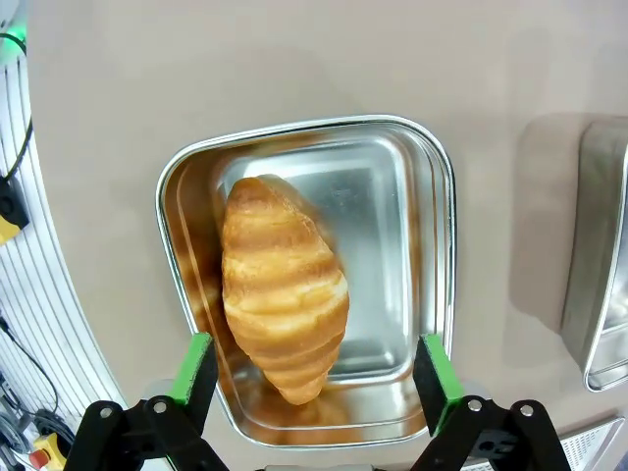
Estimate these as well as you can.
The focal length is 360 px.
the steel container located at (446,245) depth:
14.7 cm
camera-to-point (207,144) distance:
13.7 cm
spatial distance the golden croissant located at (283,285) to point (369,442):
11.3 cm
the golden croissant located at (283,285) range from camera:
17.1 cm
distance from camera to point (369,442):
19.1 cm
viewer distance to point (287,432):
20.5 cm
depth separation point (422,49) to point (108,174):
3.6 cm
